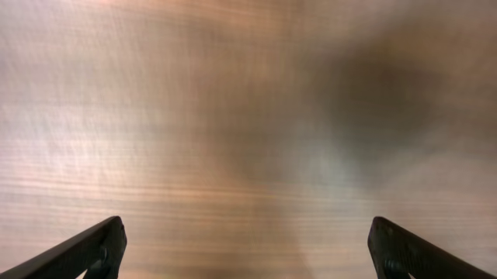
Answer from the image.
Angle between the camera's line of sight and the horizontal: 58 deg
